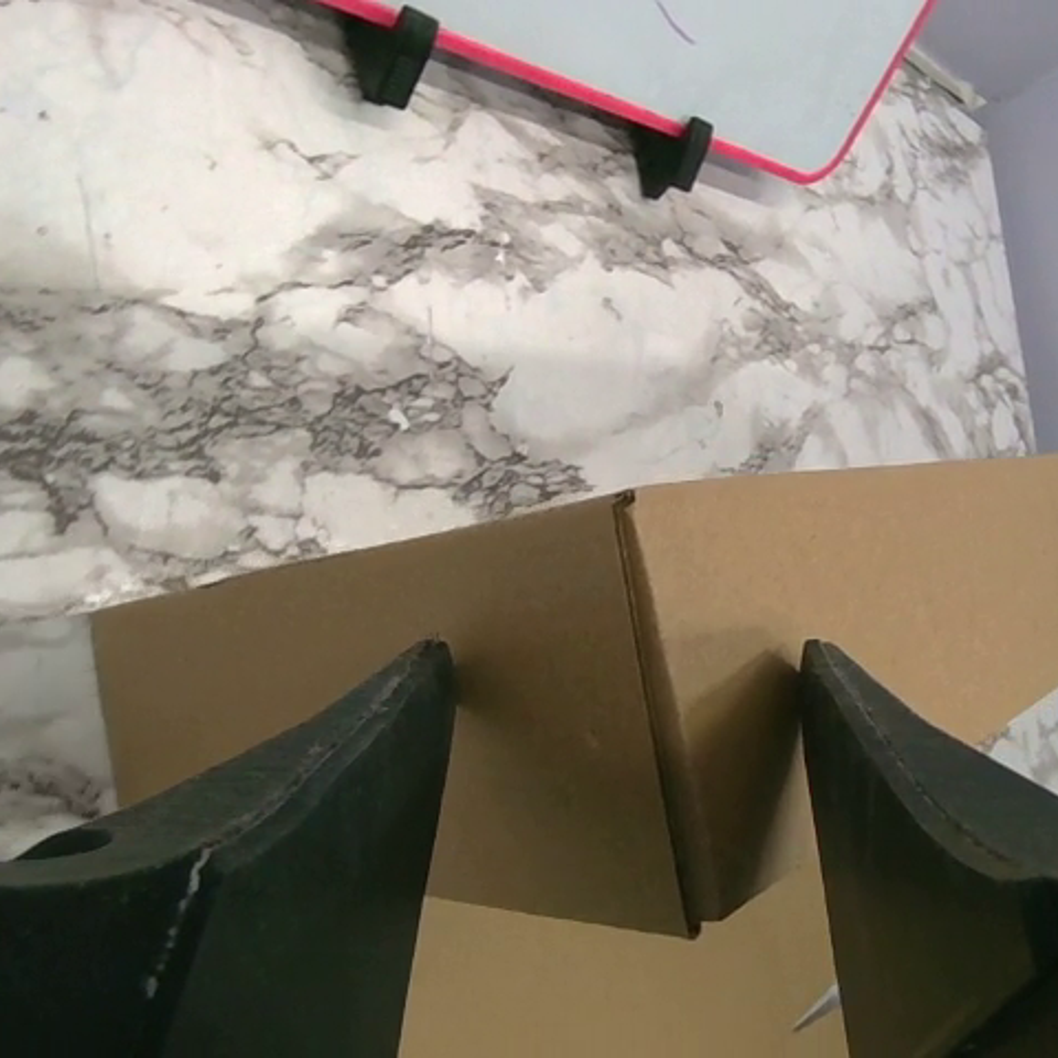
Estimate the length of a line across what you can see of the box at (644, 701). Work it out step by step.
Actual span ≈ 5.7 cm
Edge pixels: (605, 498), (690, 935)
Span in pixels = √((690 - 605)² + (935 - 498)²) = 445 px
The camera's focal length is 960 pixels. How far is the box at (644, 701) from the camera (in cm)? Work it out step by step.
Distance = focal length · actual span / span in pixels = 960 · 5.7 / 445 = 12.3 cm
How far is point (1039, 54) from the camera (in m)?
0.799
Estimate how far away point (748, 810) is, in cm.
12.9
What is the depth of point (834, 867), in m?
0.120
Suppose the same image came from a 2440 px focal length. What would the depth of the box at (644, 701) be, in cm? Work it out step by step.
Distance = focal length · actual span / span in pixels = 2440 · 5.7 / 445 = 31.3 cm
